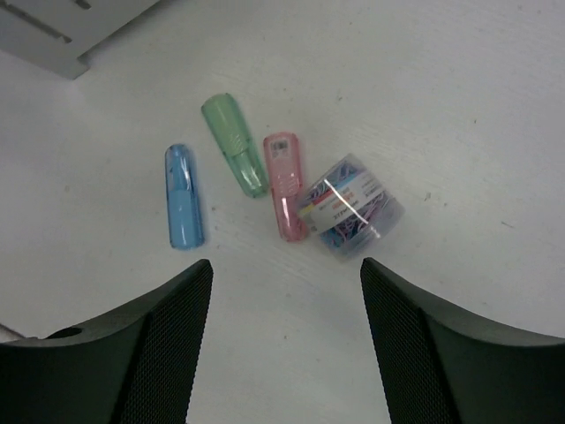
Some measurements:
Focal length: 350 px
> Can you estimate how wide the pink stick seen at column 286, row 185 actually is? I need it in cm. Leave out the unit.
2.5
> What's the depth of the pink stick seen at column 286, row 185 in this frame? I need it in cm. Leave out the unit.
26.5
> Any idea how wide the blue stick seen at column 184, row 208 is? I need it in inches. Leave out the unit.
1.0
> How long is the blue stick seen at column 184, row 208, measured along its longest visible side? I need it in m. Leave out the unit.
0.085
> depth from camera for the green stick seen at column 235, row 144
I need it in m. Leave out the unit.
0.268
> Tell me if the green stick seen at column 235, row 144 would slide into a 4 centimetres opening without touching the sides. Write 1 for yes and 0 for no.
1
